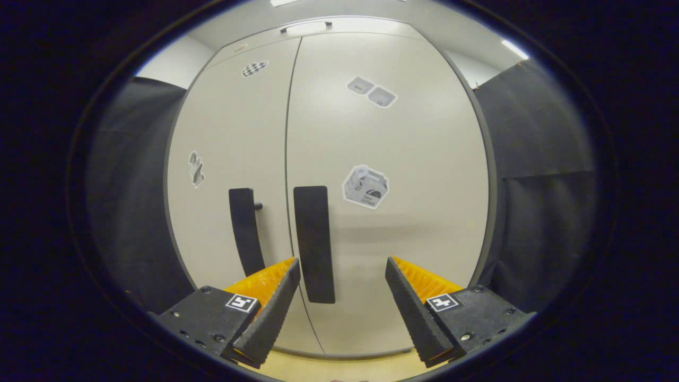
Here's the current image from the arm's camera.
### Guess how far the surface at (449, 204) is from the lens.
17.3 centimeters

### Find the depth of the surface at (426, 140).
17.0 centimeters

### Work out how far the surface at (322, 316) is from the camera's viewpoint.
19.5 centimeters

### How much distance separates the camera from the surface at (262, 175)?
18.6 centimeters

